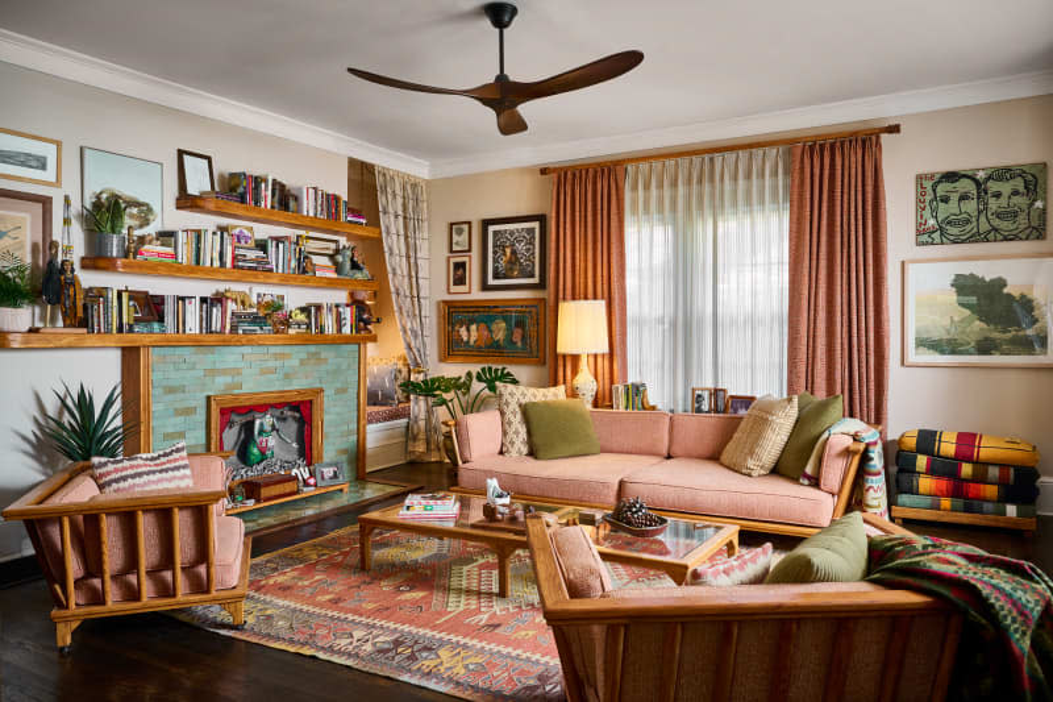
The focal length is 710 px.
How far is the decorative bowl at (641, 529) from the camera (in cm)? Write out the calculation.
Endpoints: (604, 519), (667, 526)
True size ≈ 29.9 cm
Size in the image = √((667 − 604)² + (526 − 519)²) = 63 px
Depth = focal length × true size ÷ size in the image = 710 × 29.9 ÷ 63 = 337.0 cm
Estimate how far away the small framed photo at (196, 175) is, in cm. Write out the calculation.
Endpoints: (195, 151), (195, 196)
True size ≈ 29.9 cm
Size in the image = 196 − 151 = 45 px
Depth = focal length × true size ÷ size in the image = 710 × 29.9 ÷ 45 = 471.8 cm
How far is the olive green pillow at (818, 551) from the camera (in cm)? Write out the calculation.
Endpoints: (770, 566), (867, 566)
True size ≈ 21.8 cm
Size in the image = 867 − 770 = 97 px
Depth = focal length × true size ÷ size in the image = 710 × 21.8 ÷ 97 = 159.6 cm
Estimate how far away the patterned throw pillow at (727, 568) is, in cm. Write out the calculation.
Endpoints: (690, 582), (772, 560)
True size ≈ 20.5 cm
Size in the image = √((772 − 690)² + (582 − 560)²) = 85 px
Depth = focal length × true size ÷ size in the image = 710 × 20.5 ÷ 85 = 171.2 cm
